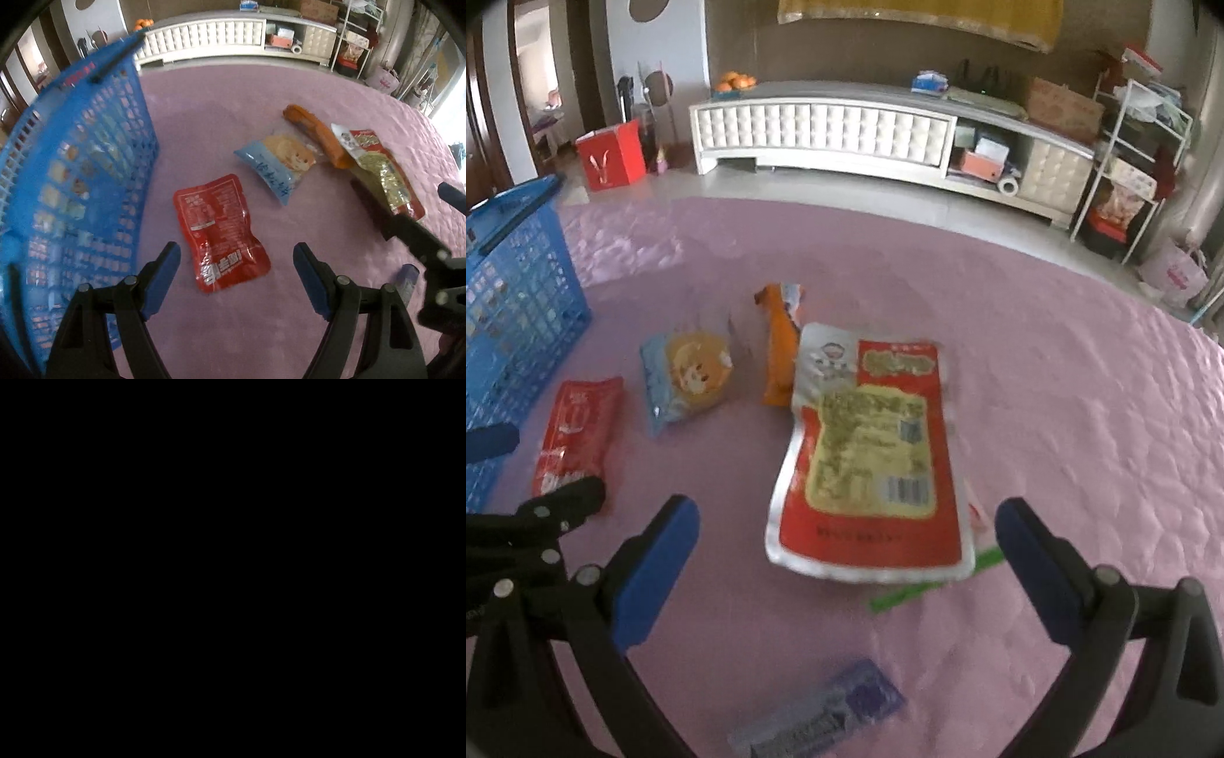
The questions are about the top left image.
The red pouch near [220, 229] width?
Options: 1.5 centimeters | 2.7 centimeters | 5.1 centimeters | 9.4 centimeters
Answer: 5.1 centimeters
The light blue packet near [275, 166] and the orange stick packet near [316, 135]: which one is nearer to the camera?
Options: the orange stick packet | the light blue packet
Answer: the light blue packet
